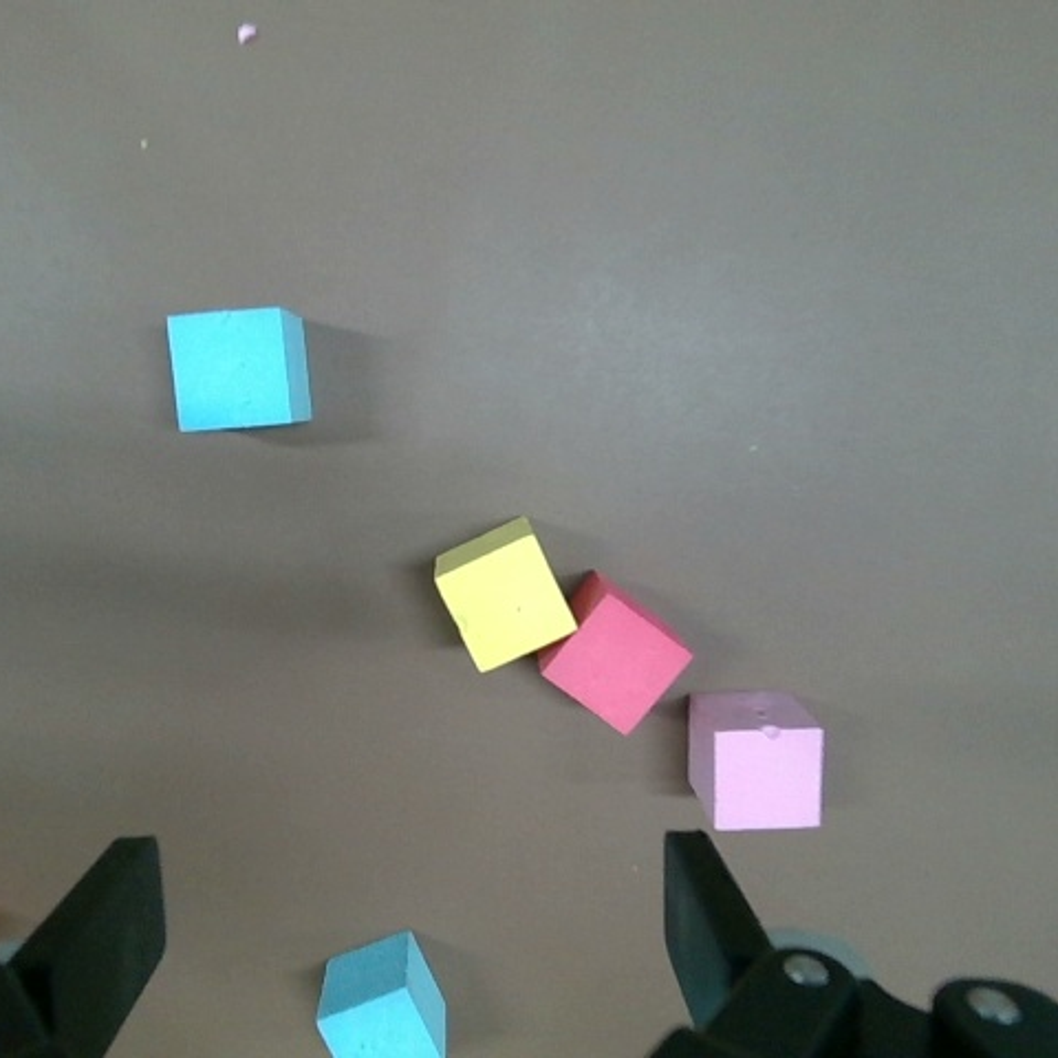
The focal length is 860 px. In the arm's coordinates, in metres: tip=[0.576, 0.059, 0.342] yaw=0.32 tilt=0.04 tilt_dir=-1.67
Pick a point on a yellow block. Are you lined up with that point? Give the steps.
Yellow block: pixel (499, 589)
Going straight down, the gripper lands at: (456, 556)
Offset right in the image ≈ 0.023 m
Offset up in the image ≈ -0.014 m
Image right, in the arm's axes = (cos(yaw), sin(yaw)) = (cos(0.32), sin(0.32)) = (0.949, 0.315)
Image up, in the arm's axes = (-sin(yaw), cos(yaw)) = (-0.315, 0.949)
Move = offset right × image right + offset up × image up = 0.023 × (0.949, 0.315) + (-0.014) × (-0.315, 0.949) = (0.026, -0.006) m
New position = tip + move = (0.576, 0.059) + (0.026, -0.006) = (0.602, 0.053) m
Distance to move = √(0.026² + (-0.006)²) = 0.027 m
Lined up (within 0.02 m)? 0.027 ≥ 0.02, so no
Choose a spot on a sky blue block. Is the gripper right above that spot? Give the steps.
Sky blue block: pixel (239, 358)
Going straight down, the gripper lands at: (456, 556)
Offset right in the image ≈ -0.109 m
Offset up in the image ≈ 0.107 m
Image right, in the arm's axes = (cos(yaw), sin(yaw)) = (cos(0.32), sin(0.32)) = (0.949, 0.315)
Image up, in the arm's axes = (-sin(yaw), cos(yaw)) = (-0.315, 0.949)
Move = offset right × image right + offset up × image up = -0.109 × (0.949, 0.315) + 0.107 × (-0.315, 0.949) = (-0.137, 0.067) m
New position = tip + move = (0.576, 0.059) + (-0.137, 0.067) = (0.439, 0.126) m
Distance to move = √((-0.137)² + 0.067²) = 0.153 m
Lined up (within 0.02 m)? 0.153 ≥ 0.02, so no
